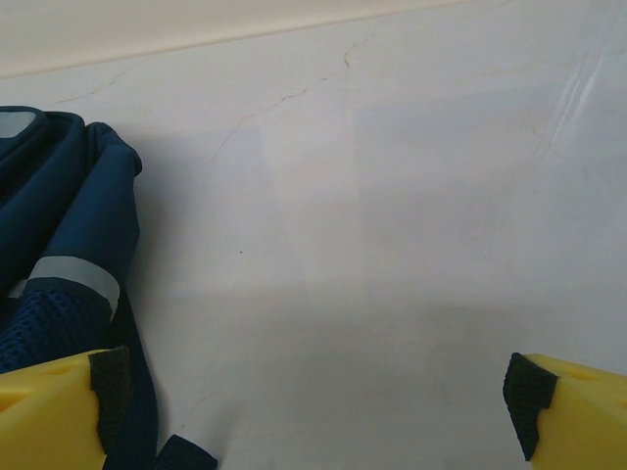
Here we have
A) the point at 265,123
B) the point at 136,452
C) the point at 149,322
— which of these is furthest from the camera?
the point at 265,123

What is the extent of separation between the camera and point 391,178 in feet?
0.743

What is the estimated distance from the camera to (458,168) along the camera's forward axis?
0.737 feet

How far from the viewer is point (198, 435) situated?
15.1 centimetres

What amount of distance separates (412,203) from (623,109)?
156 mm

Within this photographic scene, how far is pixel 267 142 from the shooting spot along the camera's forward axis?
0.266 m

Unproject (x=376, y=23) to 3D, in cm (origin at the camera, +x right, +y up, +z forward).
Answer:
(6.3, 20.4, 36.8)

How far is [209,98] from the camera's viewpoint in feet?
1.044

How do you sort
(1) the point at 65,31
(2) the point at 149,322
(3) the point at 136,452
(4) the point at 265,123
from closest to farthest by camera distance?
(3) the point at 136,452, (2) the point at 149,322, (4) the point at 265,123, (1) the point at 65,31

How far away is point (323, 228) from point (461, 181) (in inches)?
3.29

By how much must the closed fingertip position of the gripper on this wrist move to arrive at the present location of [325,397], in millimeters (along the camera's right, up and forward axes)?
(4, -31, 59)

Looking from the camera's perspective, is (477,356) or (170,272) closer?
(477,356)

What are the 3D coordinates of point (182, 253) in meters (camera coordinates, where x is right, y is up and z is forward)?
(-0.071, -0.010, 0.213)

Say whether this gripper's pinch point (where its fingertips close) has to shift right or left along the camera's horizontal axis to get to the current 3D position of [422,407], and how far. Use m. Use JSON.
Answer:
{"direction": "right", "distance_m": 0.041}

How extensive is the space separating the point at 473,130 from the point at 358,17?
0.214 metres

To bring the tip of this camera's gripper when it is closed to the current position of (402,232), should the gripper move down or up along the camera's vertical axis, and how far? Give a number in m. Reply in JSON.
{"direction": "up", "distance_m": 0.035}

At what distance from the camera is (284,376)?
16.1cm

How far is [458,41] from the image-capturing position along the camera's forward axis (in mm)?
323

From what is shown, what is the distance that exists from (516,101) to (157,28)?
351 mm

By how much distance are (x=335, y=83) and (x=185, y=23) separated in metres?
0.197

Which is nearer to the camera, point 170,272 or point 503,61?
point 170,272

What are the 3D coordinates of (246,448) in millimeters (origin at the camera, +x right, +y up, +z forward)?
(-25, -81, 145)

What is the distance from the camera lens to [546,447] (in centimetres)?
7.9

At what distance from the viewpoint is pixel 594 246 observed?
18.0 cm

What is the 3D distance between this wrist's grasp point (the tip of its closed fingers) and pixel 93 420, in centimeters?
5.0

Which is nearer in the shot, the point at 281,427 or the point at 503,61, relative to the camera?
the point at 281,427
